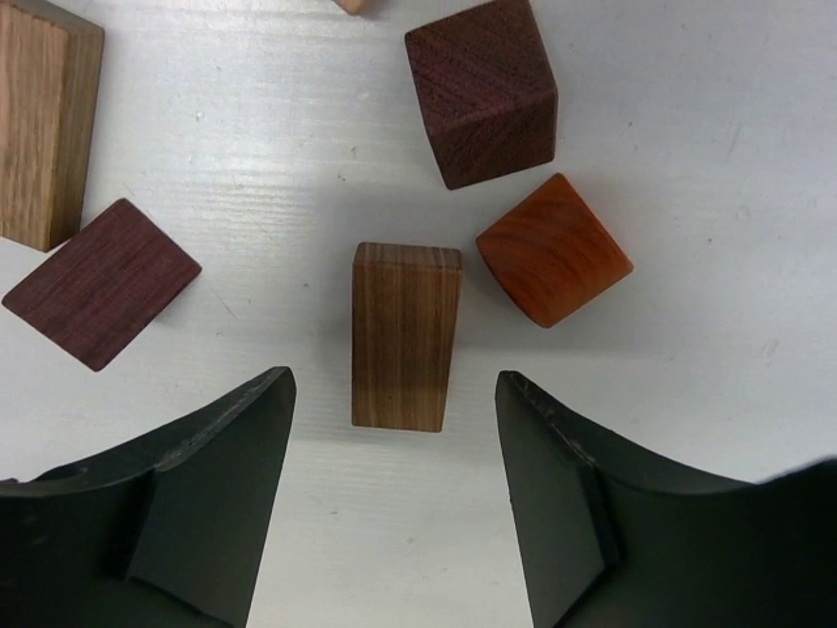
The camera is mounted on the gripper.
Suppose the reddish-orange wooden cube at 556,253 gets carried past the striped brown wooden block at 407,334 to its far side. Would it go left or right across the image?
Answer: left
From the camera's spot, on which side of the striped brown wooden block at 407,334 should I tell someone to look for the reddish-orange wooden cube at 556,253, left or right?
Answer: right
